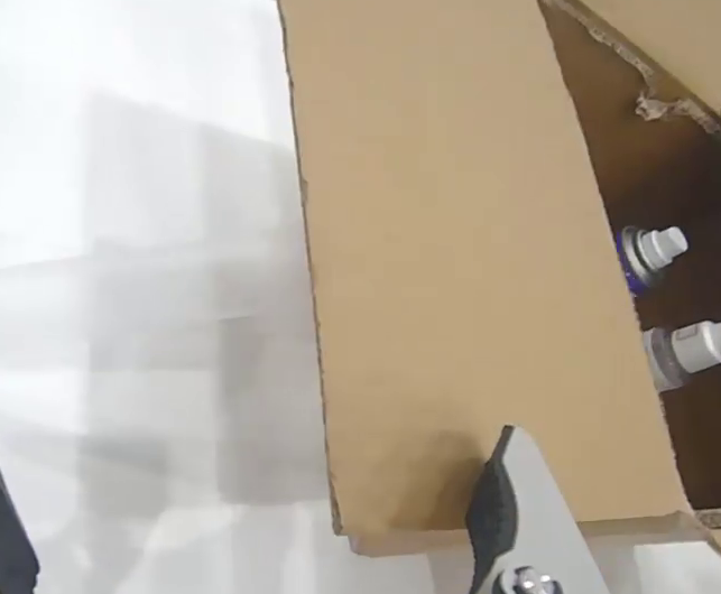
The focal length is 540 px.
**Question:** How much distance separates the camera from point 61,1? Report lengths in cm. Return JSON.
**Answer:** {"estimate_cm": 30.6}

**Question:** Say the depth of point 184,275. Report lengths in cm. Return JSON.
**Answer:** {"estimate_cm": 28.3}

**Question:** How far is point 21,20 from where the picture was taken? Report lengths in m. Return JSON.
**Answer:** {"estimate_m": 0.281}

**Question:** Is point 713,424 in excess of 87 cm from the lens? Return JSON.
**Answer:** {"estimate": false}

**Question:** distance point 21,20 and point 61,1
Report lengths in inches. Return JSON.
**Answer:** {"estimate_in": 1.3}

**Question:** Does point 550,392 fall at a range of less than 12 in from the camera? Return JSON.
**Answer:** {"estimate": true}

